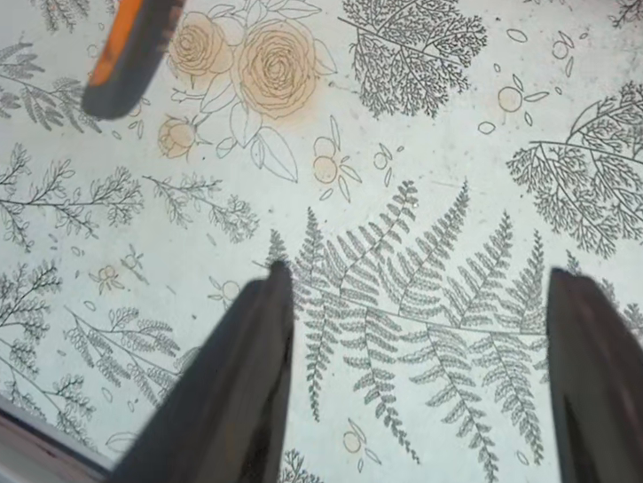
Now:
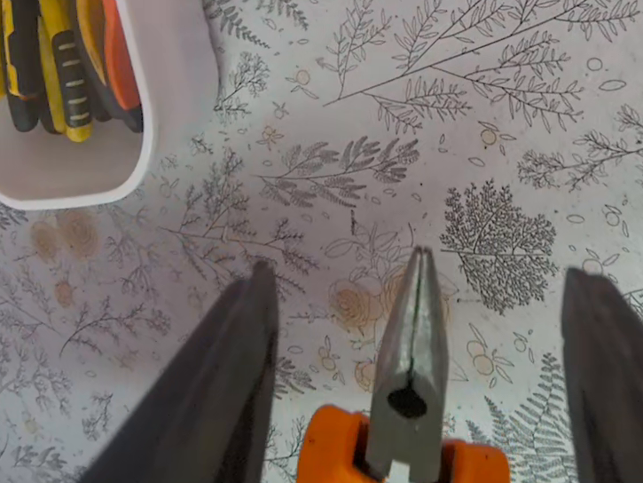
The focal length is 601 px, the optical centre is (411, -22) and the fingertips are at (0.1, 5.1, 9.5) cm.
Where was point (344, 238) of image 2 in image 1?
out of view
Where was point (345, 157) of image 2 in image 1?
out of view
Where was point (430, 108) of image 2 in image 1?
out of view
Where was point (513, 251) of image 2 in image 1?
[425, 48]
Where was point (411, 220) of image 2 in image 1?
out of view
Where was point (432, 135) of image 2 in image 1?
out of view
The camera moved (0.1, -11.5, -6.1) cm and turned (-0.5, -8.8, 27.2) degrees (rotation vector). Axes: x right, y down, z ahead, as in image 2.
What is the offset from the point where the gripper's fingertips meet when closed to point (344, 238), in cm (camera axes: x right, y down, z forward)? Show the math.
Match in image 1: out of view, so can't triangulate
Depth by eye ≈ 33.4 cm
Right of the camera ≈ -3.7 cm
Down from the camera ≈ 13.5 cm
From the fingertips = (right, down, depth) - fingertips = (-3.7, 13.5, 33.4) - (0.1, 5.1, 9.5) = (-3.8, 8.4, 23.9) cm
Between the fingers? no
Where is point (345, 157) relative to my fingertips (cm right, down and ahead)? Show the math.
Match in image 1: out of view, so can't triangulate
Depth by eye ≈ 32.7 cm
Right of the camera ≈ -3.6 cm
Down from the camera ≈ 9.1 cm
From the fingertips = (right, down, depth) - fingertips = (-3.6, 9.1, 32.7) - (0.1, 5.1, 9.5) = (-3.7, 4.0, 23.2) cm
Between the fingers? no
